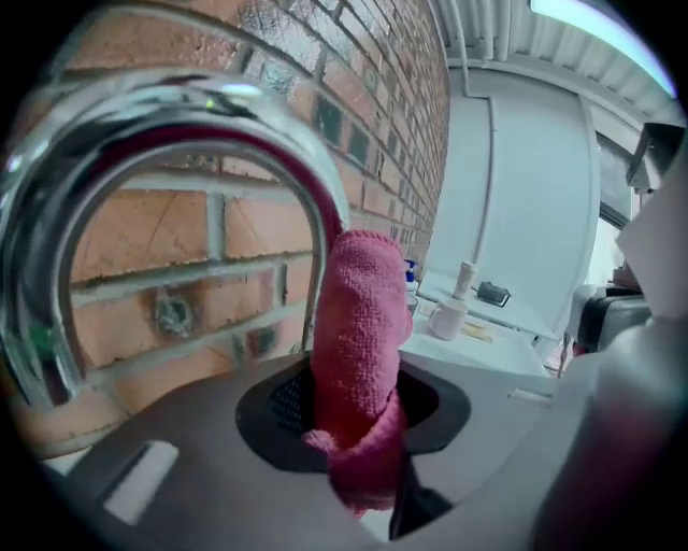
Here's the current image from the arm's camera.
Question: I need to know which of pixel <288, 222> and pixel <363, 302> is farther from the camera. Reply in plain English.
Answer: Pixel <288, 222>.

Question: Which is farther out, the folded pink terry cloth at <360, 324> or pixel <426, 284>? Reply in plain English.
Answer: Pixel <426, 284> is further.

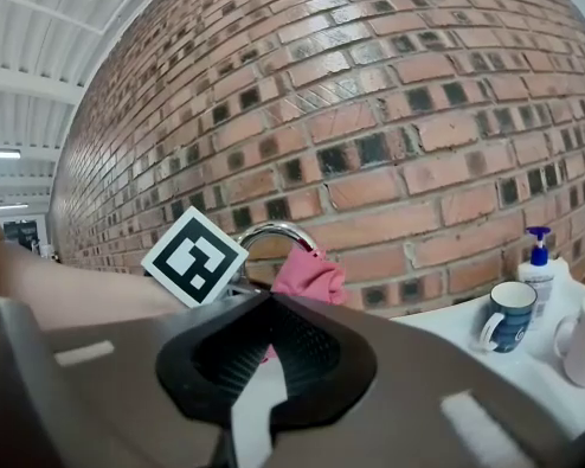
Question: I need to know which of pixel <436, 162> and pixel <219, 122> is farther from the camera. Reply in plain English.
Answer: Pixel <219, 122>.

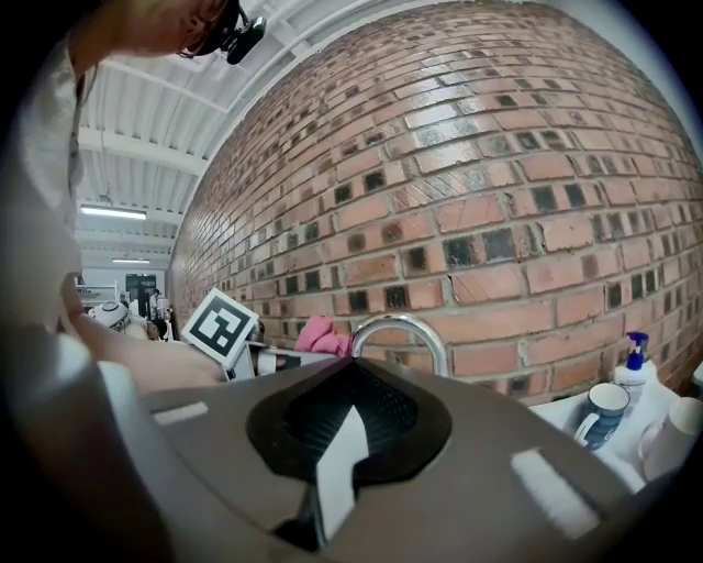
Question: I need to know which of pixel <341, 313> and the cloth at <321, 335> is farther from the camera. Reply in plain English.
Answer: Pixel <341, 313>.

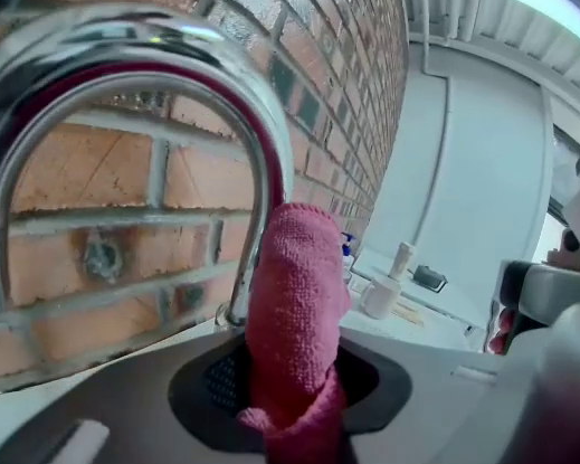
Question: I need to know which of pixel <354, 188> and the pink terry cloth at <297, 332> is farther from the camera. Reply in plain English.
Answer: Pixel <354, 188>.

